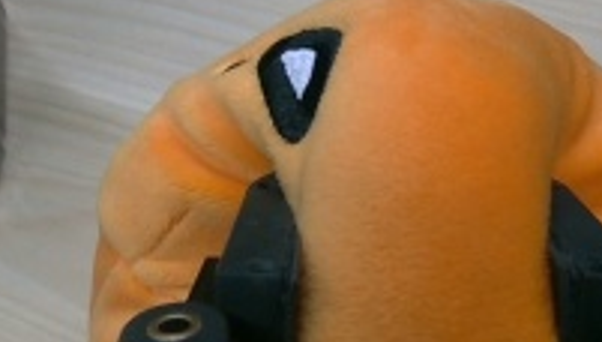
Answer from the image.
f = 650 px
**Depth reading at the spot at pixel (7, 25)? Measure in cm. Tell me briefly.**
Somewhere near 29.5 cm.

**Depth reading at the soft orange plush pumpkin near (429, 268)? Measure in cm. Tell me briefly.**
Somewhere near 7.4 cm.

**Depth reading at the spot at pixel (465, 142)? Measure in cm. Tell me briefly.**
Somewhere near 7.9 cm.

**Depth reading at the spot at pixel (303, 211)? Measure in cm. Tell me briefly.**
Somewhere near 8.2 cm.

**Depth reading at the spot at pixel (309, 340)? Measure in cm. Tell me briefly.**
Somewhere near 7.6 cm.

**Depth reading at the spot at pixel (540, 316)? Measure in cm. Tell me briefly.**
Somewhere near 7.5 cm.

